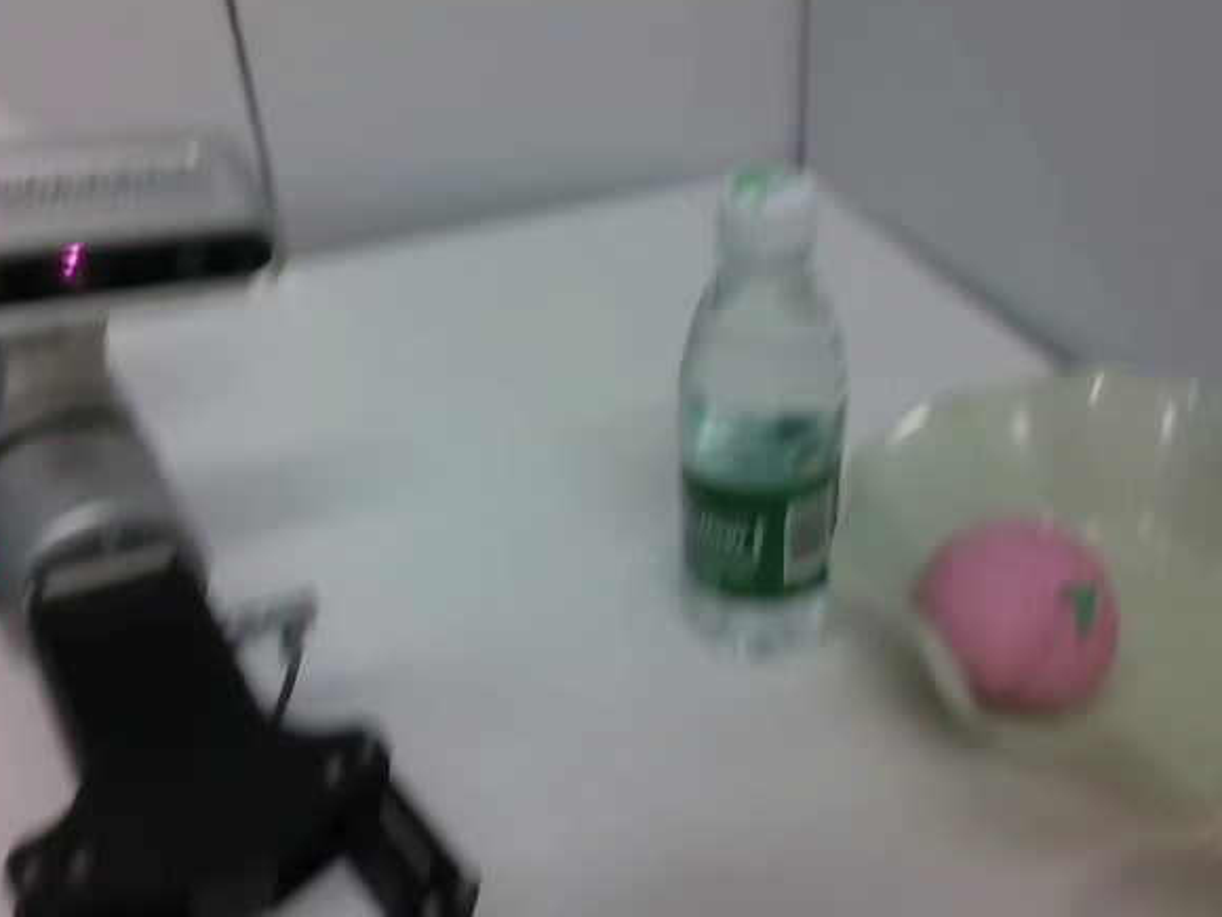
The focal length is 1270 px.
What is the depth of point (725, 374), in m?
0.438
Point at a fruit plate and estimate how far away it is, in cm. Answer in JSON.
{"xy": [1136, 433], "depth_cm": 52.8}
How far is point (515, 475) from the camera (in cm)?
61.2
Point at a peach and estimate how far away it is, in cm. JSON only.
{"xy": [1020, 614], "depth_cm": 43.3}
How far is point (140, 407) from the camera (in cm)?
69.0
